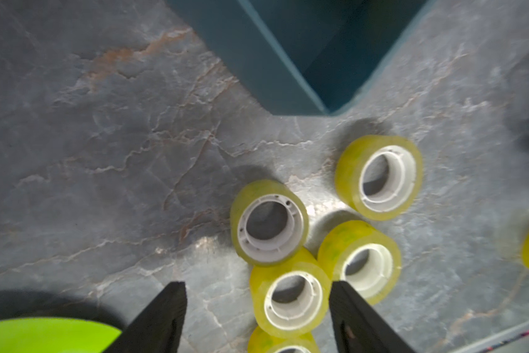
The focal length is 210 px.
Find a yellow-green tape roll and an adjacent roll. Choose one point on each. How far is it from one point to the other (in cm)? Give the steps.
Yellow-green tape roll: at (290, 319), depth ≈ 12.9 cm
Adjacent roll: at (265, 345), depth ≈ 13.2 cm
Gap across the image ≈ 2.3 cm
Depth gap = 13.2 − 12.9 = 0.3 cm
Total distance = √(gap across the image² + depth gap²) = √(2.3² + 0.3²) = 2.3 cm
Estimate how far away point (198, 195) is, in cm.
11.7
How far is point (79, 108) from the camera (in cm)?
9.9
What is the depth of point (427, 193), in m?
0.144
